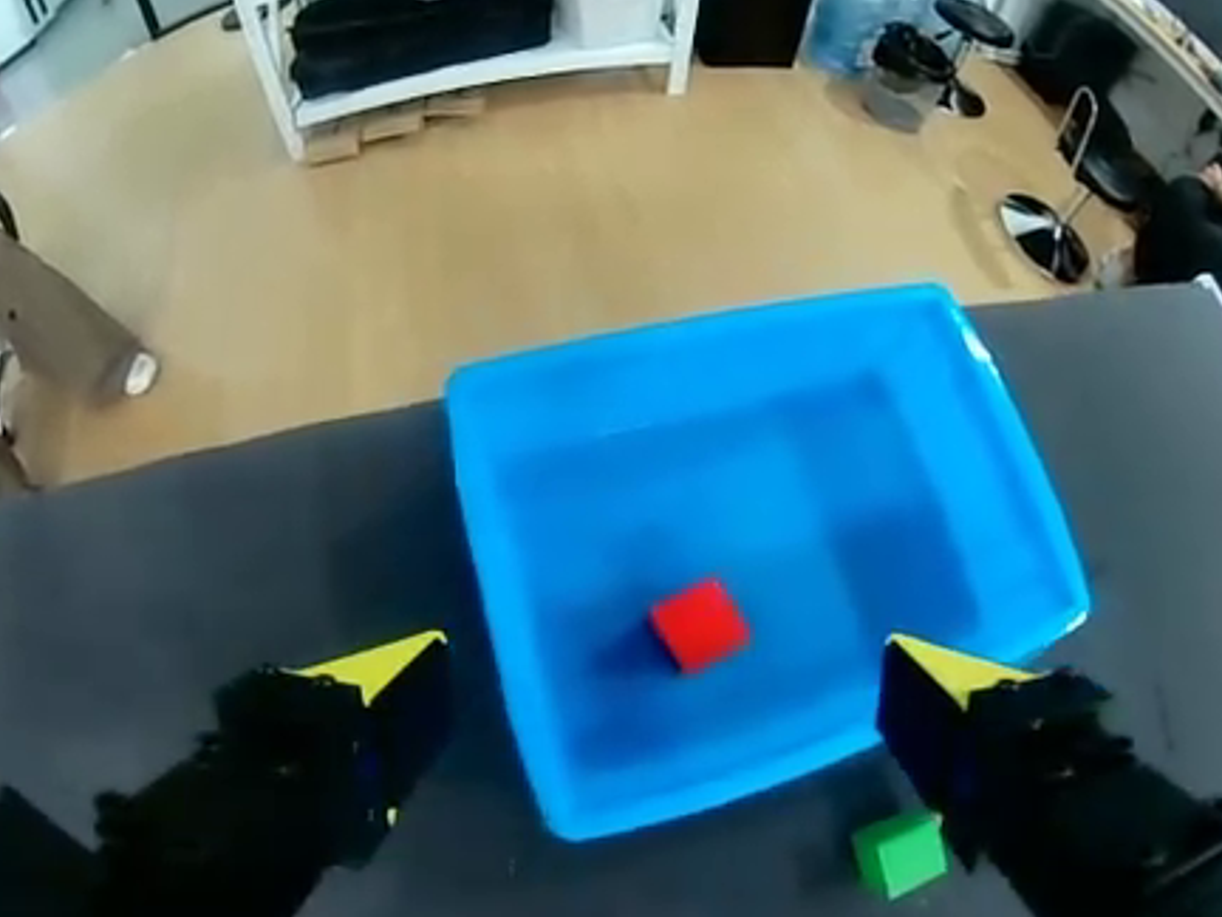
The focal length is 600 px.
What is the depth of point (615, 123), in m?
1.440
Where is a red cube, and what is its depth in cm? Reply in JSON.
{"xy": [694, 626], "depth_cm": 21.5}
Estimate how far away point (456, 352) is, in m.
1.110
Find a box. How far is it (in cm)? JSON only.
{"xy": [864, 482], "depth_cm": 28.2}
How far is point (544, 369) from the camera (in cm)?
21.1
